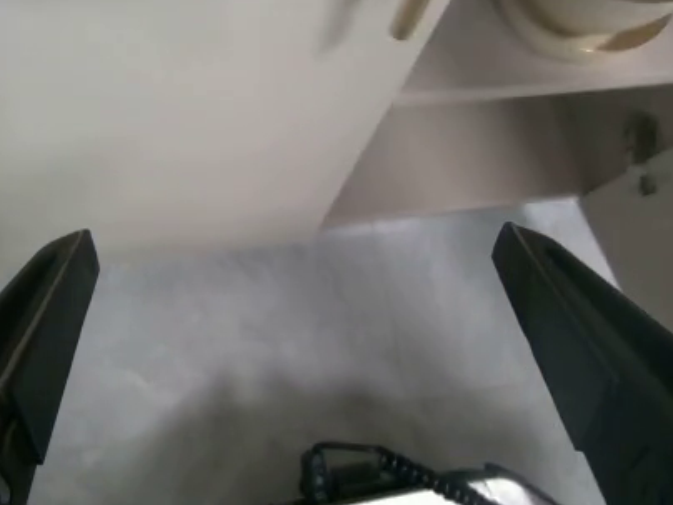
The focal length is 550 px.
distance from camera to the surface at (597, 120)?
Around 801 millimeters.
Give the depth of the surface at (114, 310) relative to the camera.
I'd estimate 749 millimeters.
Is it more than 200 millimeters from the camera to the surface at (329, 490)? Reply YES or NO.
YES
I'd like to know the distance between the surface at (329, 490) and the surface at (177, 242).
The distance is about 334 millimeters.
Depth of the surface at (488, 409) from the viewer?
It's roughly 850 millimeters from the lens.
